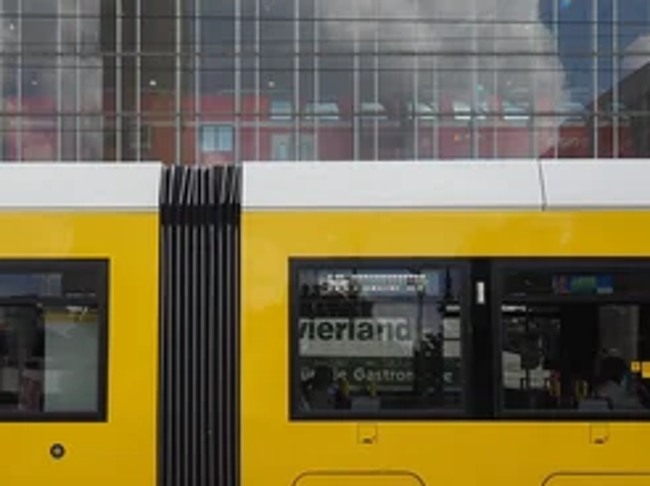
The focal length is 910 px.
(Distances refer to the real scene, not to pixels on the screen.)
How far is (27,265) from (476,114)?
32517 millimetres

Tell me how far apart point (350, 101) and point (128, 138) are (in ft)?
30.5

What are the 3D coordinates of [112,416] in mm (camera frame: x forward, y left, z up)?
(7046, 1674, -1358)

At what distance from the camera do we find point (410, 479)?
23.5 feet

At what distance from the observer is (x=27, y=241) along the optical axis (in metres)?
7.16

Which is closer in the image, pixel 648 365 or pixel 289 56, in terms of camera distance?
pixel 648 365

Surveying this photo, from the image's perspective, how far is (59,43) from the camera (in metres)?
37.6

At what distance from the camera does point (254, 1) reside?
37753mm

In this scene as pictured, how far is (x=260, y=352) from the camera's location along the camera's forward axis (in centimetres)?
718

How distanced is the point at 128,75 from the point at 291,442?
32.5 metres

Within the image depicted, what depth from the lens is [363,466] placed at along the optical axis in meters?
7.13

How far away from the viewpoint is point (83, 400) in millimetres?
7064

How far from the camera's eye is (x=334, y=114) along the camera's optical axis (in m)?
37.9

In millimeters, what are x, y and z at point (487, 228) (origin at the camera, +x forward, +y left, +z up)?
(7381, -1273, 113)

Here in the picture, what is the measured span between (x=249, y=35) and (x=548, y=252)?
31.7 m

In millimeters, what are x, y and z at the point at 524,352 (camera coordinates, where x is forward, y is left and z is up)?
(7318, -1551, -863)

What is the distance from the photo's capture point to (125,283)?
7.16 meters

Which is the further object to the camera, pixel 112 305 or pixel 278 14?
pixel 278 14

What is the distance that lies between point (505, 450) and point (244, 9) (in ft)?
108

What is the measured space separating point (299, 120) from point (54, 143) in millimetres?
10285
